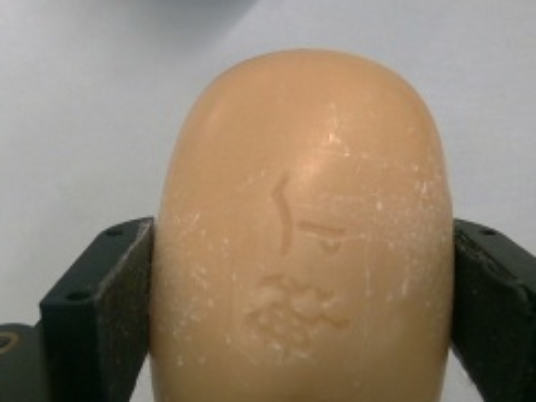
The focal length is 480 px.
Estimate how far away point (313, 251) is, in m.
0.079
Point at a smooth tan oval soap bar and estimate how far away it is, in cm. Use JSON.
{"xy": [302, 258], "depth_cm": 7.9}
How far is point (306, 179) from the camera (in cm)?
8.2
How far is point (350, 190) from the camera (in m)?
0.082
